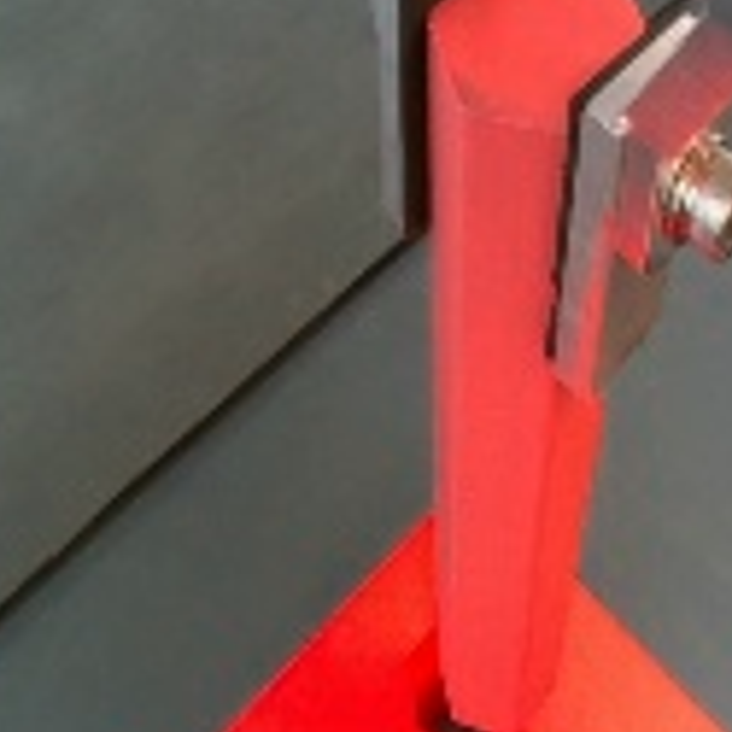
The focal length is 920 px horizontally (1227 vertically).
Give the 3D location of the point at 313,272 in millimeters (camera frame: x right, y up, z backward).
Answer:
(-23, 31, -417)

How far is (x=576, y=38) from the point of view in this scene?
131 millimetres

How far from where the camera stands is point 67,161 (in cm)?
37.0

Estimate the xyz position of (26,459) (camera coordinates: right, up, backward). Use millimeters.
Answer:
(-127, -27, -359)

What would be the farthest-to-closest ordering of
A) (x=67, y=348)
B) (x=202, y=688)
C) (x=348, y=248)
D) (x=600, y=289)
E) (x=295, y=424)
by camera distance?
(x=348, y=248), (x=295, y=424), (x=67, y=348), (x=202, y=688), (x=600, y=289)

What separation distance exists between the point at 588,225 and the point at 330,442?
0.27 meters

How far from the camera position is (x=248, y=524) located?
14.56 inches

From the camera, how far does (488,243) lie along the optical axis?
5.33 inches

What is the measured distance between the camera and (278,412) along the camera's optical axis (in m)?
0.40

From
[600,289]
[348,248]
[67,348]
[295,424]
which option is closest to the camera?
[600,289]

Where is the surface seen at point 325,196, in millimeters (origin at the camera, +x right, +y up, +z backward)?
(-17, 57, -420)

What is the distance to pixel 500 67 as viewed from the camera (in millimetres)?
128

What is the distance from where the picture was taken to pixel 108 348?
37.4 cm

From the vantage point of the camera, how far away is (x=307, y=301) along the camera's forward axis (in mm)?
415

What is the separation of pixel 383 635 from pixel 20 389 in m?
0.17

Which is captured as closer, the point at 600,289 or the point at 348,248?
the point at 600,289

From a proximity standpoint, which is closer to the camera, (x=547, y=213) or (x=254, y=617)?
(x=547, y=213)

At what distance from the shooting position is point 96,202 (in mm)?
374

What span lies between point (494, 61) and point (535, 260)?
22 millimetres

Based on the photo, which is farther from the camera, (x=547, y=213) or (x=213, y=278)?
(x=213, y=278)

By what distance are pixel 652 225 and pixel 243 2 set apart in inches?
12.62

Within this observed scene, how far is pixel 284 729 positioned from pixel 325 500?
0.11m

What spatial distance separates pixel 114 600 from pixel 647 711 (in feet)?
0.67
